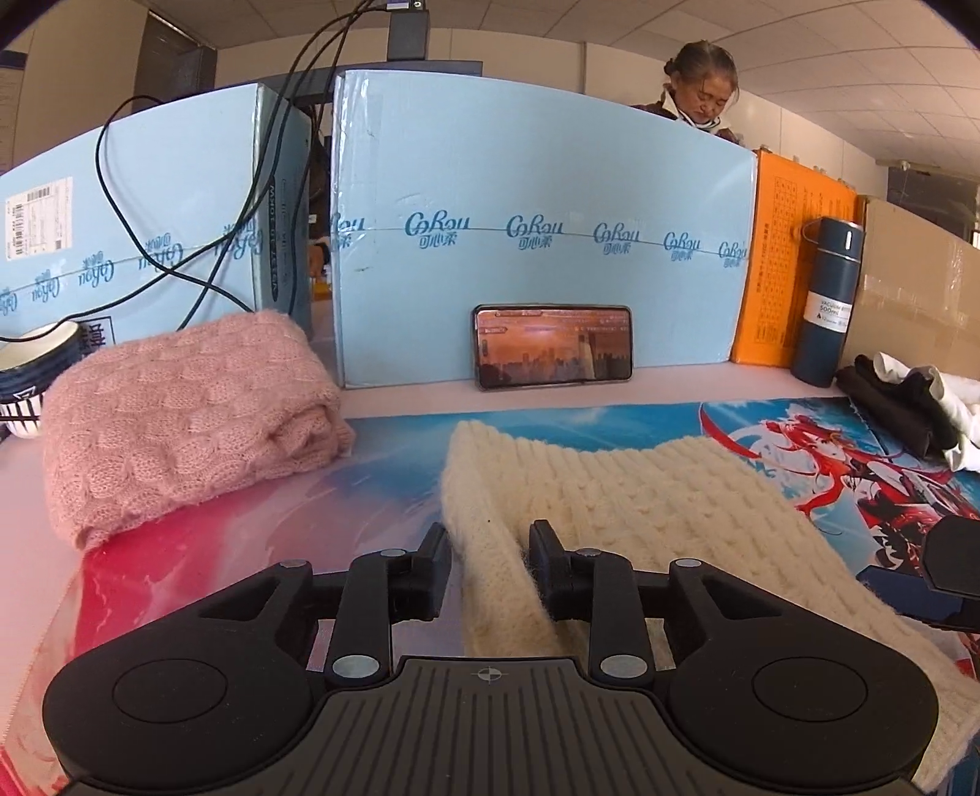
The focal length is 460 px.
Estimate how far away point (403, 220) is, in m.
0.338
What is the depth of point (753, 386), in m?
0.463
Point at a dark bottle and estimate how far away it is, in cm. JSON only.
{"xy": [827, 301], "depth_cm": 44.9}
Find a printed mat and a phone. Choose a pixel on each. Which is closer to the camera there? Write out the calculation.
Printed mat: at (856, 479), depth ≈ 28.4 cm
Phone: at (550, 346), depth ≈ 41.0 cm
Depths: 28.4 < 41.0
Closer to the camera: printed mat
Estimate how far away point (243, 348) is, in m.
0.260
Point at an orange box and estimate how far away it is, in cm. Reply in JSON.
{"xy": [784, 256], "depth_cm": 48.2}
